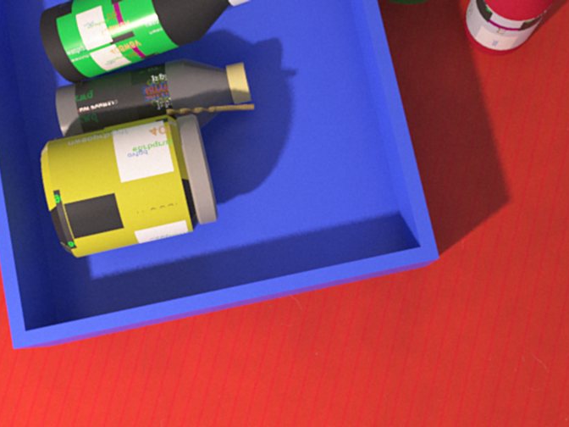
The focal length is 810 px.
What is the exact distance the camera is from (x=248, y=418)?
61.6 centimetres

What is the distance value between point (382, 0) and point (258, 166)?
0.169m

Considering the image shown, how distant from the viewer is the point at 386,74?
57.1 cm

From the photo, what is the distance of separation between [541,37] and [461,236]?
0.172m

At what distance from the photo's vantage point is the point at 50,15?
1.941 ft

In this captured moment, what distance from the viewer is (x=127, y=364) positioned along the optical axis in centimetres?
62.7

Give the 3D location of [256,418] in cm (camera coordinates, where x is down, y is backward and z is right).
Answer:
(15.7, -61.6, -2.1)

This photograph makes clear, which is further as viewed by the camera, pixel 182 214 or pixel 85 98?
pixel 85 98

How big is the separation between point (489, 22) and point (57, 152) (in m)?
0.322

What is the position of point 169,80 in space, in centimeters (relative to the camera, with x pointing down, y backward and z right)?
(-9.9, -59.6, -8.5)

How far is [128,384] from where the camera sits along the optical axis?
2.049 ft

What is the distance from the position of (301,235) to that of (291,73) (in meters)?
0.131

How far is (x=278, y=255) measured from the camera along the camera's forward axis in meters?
0.629

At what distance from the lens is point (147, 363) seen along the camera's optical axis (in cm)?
62.6

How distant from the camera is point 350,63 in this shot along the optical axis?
25.50 inches

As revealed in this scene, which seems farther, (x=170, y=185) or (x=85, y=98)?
(x=85, y=98)

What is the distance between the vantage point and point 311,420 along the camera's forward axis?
0.614 m

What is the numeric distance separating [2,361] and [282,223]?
0.246 meters

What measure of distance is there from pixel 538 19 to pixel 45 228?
1.336 ft

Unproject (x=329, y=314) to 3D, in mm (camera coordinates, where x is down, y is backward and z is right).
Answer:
(78, -624, 35)
